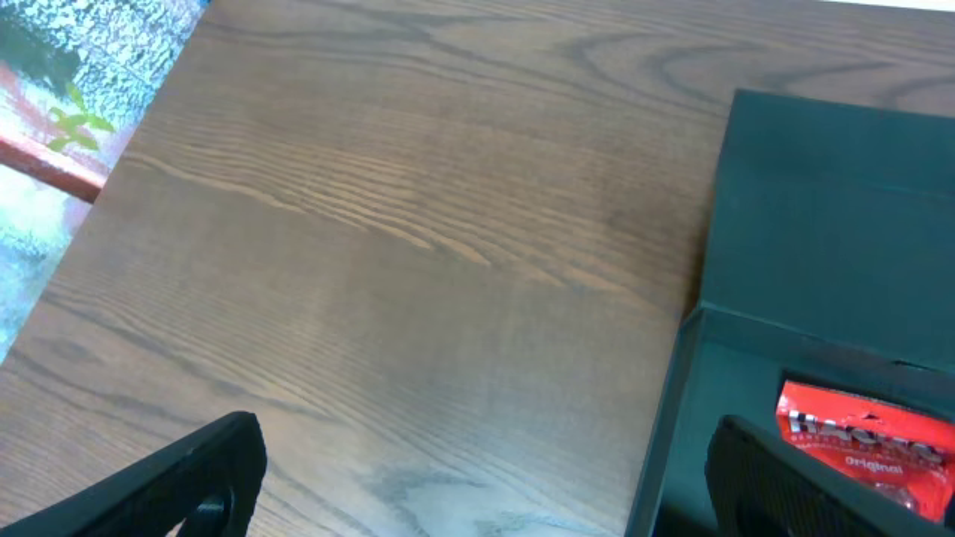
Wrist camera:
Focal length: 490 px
Tell me the gap between the fingertips and the red biscuit pack.
Answer:
Approx. 37.7 cm.
